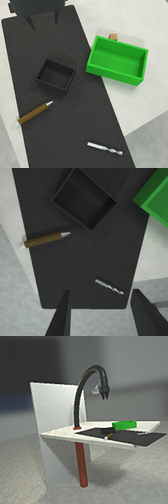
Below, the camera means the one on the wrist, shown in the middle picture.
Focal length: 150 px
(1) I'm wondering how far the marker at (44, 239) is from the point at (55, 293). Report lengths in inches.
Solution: 7.8 in
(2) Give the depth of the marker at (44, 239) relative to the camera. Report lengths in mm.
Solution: 351 mm
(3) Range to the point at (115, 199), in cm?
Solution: 28.6 cm
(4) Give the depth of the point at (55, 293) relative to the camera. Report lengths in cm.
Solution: 47.1 cm
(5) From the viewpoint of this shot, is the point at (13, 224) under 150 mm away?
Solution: no
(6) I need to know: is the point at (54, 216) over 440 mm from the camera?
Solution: no
